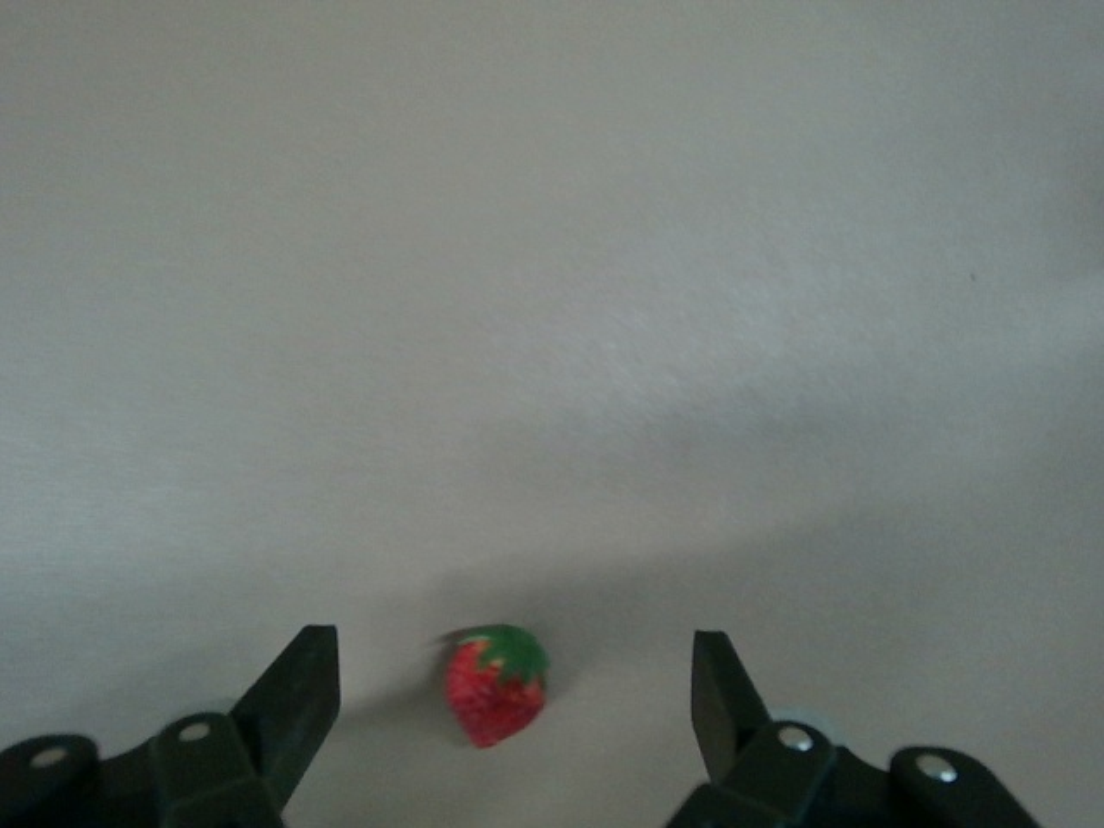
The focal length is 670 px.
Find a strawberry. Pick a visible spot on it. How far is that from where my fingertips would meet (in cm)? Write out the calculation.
Where the fingertips would meet: at (515, 674), depth: about 16.4 cm
Strawberry: at (495, 683), depth: about 19.4 cm
Ahead = object depth - fingertip depth = 19.4 - 16.4 = 3.0 cm
Right of the fingertips: about -0.8 cm
Down from the fingertips: about 1.4 cm
Total distance = sqrt(ahead^2 + right^2 + down^2) = sqrt(3.0^2 + (-0.8)^2 + 1.4^2) = 3.4 cm
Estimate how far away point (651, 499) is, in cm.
23.4
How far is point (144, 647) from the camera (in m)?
0.197
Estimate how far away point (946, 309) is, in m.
0.267
